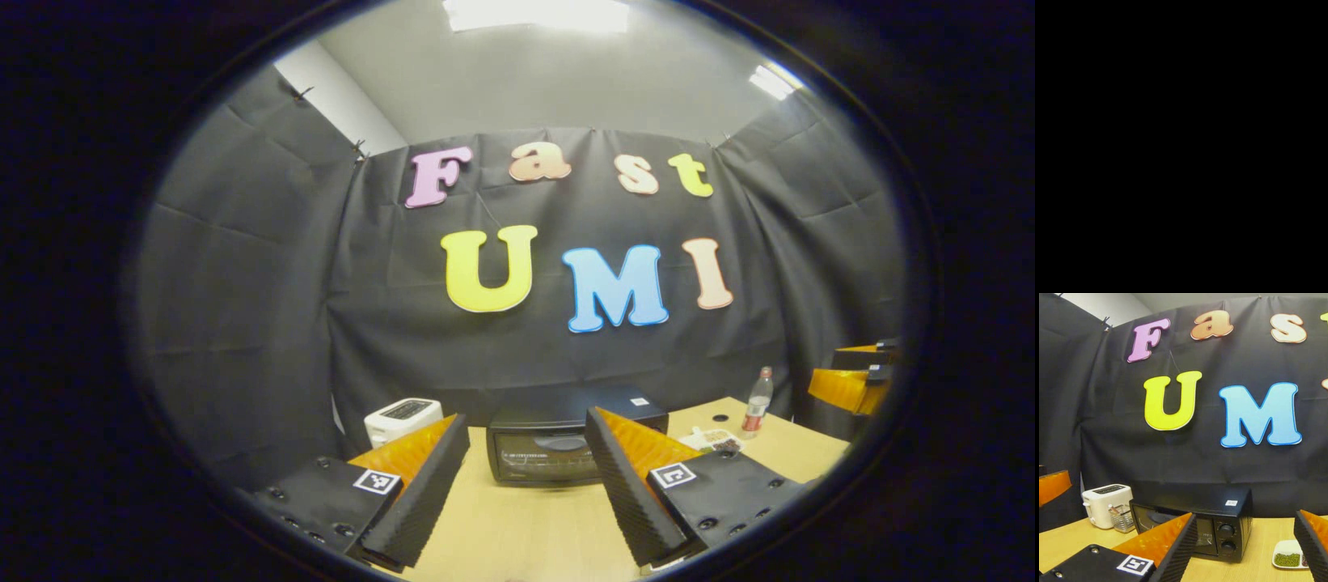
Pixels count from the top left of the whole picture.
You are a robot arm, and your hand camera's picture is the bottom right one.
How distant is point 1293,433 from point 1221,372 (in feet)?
1.462

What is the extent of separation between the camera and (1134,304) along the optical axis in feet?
6.608

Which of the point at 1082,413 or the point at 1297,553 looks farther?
the point at 1082,413

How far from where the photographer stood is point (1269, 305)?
757mm

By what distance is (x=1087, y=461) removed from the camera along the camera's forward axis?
1139 millimetres

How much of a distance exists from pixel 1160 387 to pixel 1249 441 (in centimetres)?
53.3

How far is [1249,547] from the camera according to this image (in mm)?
470

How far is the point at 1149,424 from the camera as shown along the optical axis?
96.2 cm

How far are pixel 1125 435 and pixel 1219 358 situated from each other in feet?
2.131

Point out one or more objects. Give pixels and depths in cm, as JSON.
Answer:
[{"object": "oven", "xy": [1201, 526], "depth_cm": 43.2}]

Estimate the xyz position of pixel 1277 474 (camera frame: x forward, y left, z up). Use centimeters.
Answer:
(67.9, -35.7, -16.9)

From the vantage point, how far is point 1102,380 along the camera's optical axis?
113.2 cm

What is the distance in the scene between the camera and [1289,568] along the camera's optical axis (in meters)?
0.322

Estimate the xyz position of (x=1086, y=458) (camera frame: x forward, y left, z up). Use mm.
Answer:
(1143, 644, -147)

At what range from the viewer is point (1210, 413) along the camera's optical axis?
0.829m

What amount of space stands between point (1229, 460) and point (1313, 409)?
42.1 centimetres

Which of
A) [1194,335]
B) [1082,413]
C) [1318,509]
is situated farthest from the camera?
[1082,413]

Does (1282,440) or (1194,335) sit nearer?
(1282,440)
